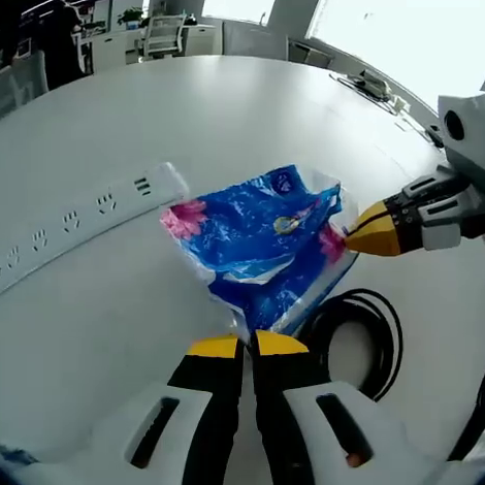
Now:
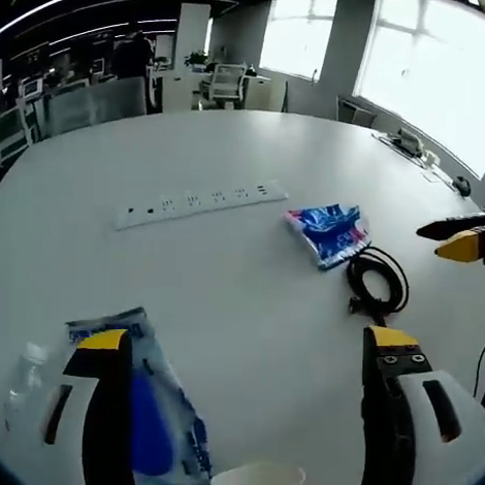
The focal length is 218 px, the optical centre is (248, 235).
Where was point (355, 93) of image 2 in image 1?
[309, 35]
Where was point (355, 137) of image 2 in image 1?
[308, 80]
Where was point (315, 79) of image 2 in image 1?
[263, 23]
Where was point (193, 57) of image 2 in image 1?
[127, 14]
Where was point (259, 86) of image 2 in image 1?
[200, 34]
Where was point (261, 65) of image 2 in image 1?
[204, 14]
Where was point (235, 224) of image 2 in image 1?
[89, 277]
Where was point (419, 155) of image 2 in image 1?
[386, 99]
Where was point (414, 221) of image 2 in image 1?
hidden
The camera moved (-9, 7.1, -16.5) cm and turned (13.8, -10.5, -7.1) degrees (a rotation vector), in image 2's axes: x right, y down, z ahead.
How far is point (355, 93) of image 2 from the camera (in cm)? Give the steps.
In image 1: (309, 35)
Lens distortion: too large to triangulate
Depth by eye ~ 192.0 cm
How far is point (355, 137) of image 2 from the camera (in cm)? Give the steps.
In image 1: (308, 80)
Lens distortion: too large to triangulate
Depth by eye ~ 85.5 cm
